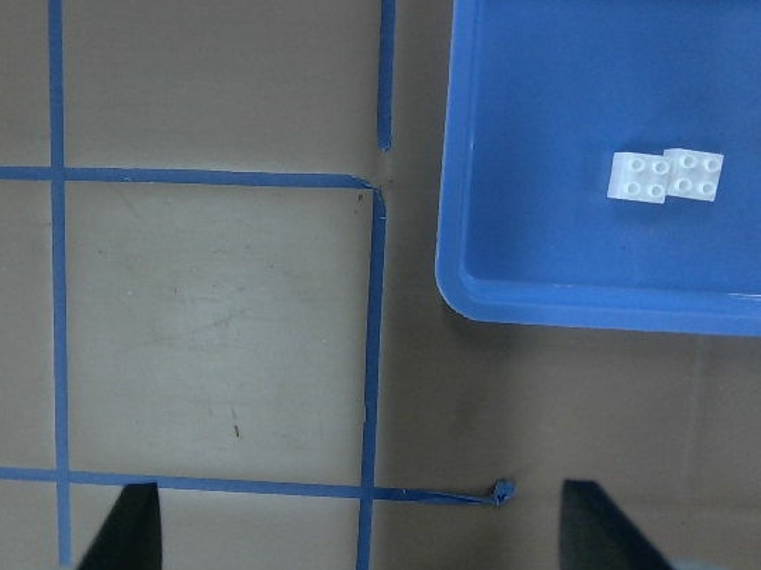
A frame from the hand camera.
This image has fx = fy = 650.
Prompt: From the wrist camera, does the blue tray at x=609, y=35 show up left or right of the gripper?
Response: Right

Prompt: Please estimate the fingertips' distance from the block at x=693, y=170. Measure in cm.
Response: 39.0 centimetres

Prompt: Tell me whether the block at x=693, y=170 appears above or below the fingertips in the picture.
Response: Above

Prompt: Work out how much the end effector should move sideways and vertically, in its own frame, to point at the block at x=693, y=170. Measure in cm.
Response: Right by 24.6 centimetres; up by 8.4 centimetres

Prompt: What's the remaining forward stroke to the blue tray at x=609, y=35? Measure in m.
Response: 0.314 metres

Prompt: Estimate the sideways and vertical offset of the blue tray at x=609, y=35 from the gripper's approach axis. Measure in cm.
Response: Right by 19.4 centimetres; up by 17.7 centimetres

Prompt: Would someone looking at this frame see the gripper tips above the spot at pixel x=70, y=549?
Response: Yes

